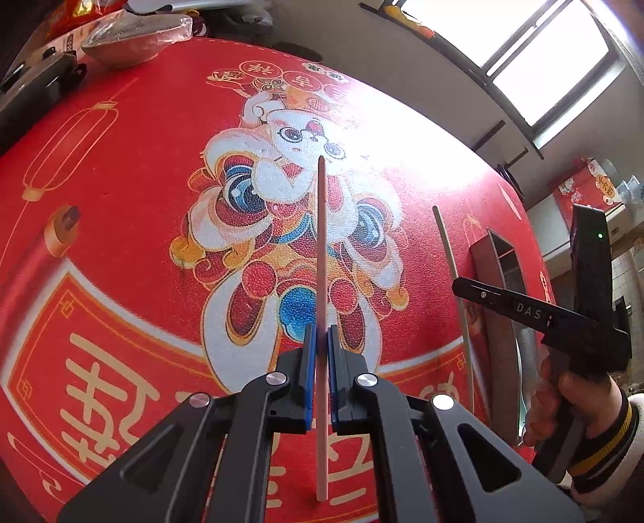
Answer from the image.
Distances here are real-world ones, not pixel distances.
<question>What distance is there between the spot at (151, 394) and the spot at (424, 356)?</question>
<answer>Just about 209 mm.</answer>
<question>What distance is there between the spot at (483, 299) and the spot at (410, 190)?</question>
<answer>Just about 171 mm.</answer>
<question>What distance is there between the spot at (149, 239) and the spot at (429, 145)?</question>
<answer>Just about 468 mm.</answer>
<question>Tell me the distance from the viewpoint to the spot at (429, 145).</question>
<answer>398 mm or so.</answer>
